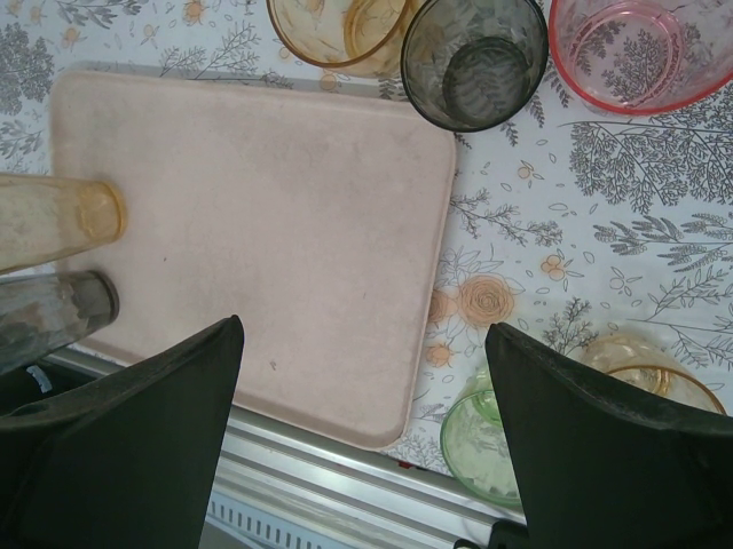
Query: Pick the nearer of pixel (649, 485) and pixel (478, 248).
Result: Pixel (649, 485).
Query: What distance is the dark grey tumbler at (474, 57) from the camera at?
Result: About 29.2 cm.
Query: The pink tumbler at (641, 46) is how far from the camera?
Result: About 26.2 cm.
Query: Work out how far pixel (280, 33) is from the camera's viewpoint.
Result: About 24.3 cm.
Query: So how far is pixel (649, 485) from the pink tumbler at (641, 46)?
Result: About 28.4 cm.
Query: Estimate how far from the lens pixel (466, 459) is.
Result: About 27.8 cm.
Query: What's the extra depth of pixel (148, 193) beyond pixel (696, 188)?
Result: About 13.9 cm.
